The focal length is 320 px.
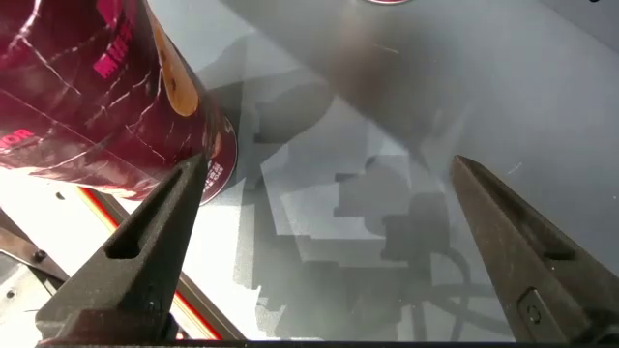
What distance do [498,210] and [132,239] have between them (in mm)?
106

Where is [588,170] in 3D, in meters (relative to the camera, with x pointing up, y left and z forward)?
(0.003, -0.181, 0.202)

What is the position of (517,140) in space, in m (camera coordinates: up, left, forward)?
(0.023, -0.138, 0.207)

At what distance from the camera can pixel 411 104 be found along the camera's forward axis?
21.1cm

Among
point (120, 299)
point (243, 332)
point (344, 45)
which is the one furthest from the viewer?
point (344, 45)

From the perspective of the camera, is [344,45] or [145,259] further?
[344,45]

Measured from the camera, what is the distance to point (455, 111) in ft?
0.691

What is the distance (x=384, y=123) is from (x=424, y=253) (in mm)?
85

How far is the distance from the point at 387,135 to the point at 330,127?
37mm

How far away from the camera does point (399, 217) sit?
0.187 metres

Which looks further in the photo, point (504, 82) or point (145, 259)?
point (504, 82)

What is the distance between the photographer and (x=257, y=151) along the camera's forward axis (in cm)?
19.6

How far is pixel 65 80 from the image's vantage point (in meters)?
0.067

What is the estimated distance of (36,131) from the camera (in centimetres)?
7.2

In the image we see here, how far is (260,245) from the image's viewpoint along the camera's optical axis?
179 mm

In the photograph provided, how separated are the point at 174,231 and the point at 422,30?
219 millimetres

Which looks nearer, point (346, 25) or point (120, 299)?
point (120, 299)

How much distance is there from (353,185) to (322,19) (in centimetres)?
12.5

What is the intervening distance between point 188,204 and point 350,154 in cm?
11.5

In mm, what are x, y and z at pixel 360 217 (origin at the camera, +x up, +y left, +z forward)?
(-25, -30, 187)

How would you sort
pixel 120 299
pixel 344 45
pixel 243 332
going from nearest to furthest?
1. pixel 120 299
2. pixel 243 332
3. pixel 344 45

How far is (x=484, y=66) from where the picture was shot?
0.221 meters

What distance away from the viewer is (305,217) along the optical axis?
18.5 cm
